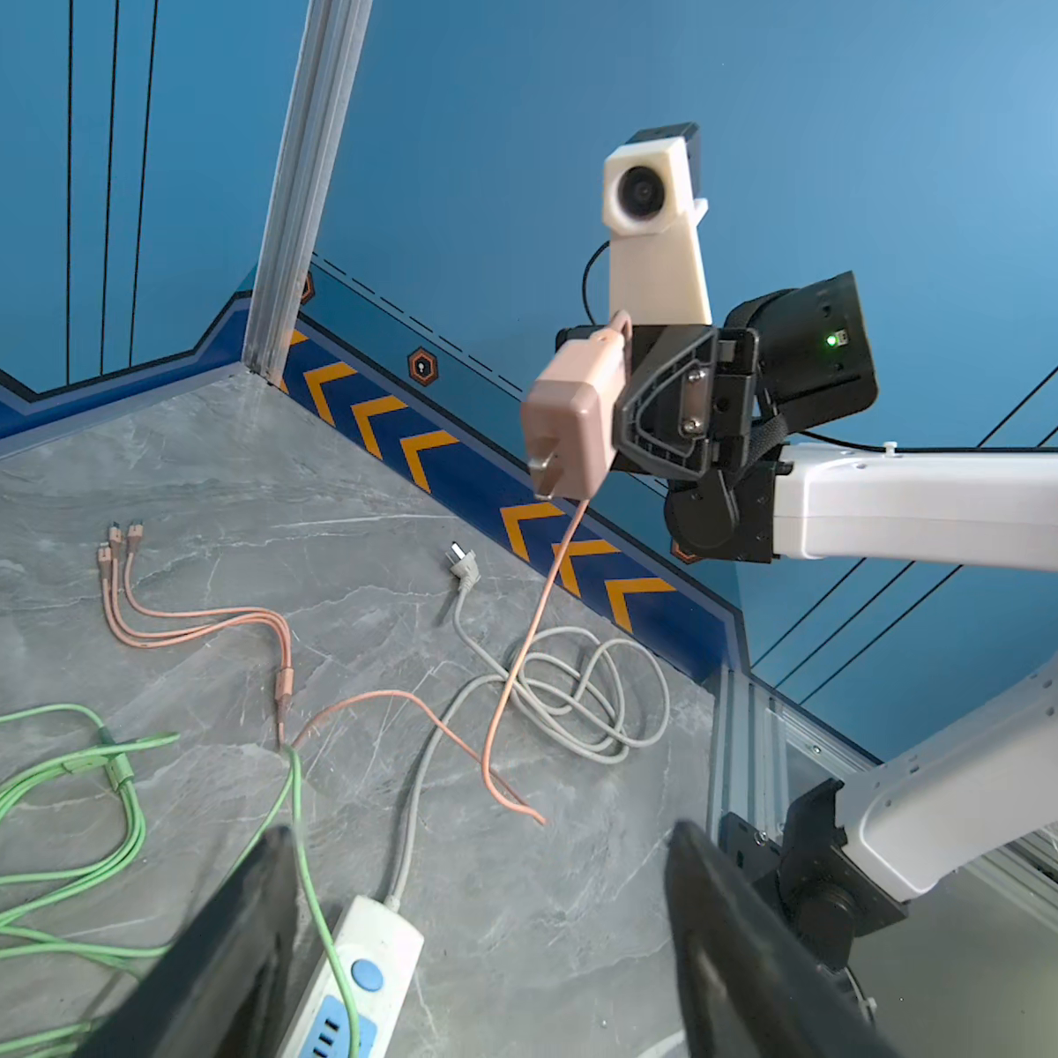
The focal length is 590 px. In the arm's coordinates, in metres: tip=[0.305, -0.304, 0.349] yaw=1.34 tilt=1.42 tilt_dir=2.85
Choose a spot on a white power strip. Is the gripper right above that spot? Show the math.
White power strip: pixel (365, 979)
Going straight down, the gripper lands: below the image
Offset right in the image ~ 0.061 m
Offset up in the image ~ 0.083 m
Image right, in the arm's axes = (cos(yaw), sin(yaw)) = (cos(1.34), sin(1.34)) = (0.229, 0.973)
Image up, in the arm's axes = (-sin(yaw), cos(yaw)) = (-0.973, 0.229)
Move = offset right * image right + offset up * image up = 0.061 * (0.229, 0.973) + 0.083 * (-0.973, 0.229) = (-0.067, 0.078) m
Target = tip + move = (0.305, -0.304) + (-0.067, 0.078) = (0.238, -0.226) m
Distance to move = sqrt((-0.067)**2 + 0.078**2) = 0.103 m
Lined up (within 0.02 m)? 0.103 >= 0.02, so no
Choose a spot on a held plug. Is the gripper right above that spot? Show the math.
Held plug: pixel (574, 417)
Going straight down, the gripper lands: below the image
Offset right in the image ~ 0.028 m
Offset up in the image ~ 0.137 m
Image right, in the arm's axes = (cos(yaw), sin(yaw)) = (cos(1.34), sin(1.34)) = (0.229, 0.973)
Image up, in the arm's axes = (-sin(yaw), cos(yaw)) = (-0.973, 0.229)
Move = offset right * image right + offset up * image up = 0.028 * (0.229, 0.973) + 0.137 * (-0.973, 0.229) = (-0.127, 0.059) m
Target = tip + move = (0.305, -0.304) + (-0.127, 0.059) = (0.178, -0.245) m
Distance to move = sqrt((-0.127)**2 + 0.059**2) = 0.140 m
Lined up (within 0.02 m)? 0.140 >= 0.02, so no
